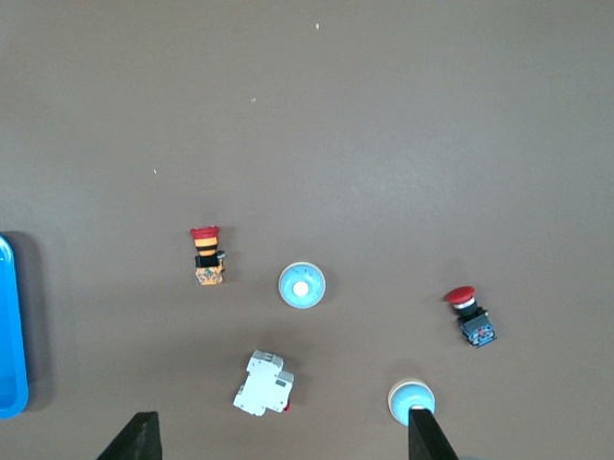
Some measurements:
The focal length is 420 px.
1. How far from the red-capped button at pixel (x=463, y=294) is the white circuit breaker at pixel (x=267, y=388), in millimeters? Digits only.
292
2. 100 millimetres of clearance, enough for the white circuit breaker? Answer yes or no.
Yes
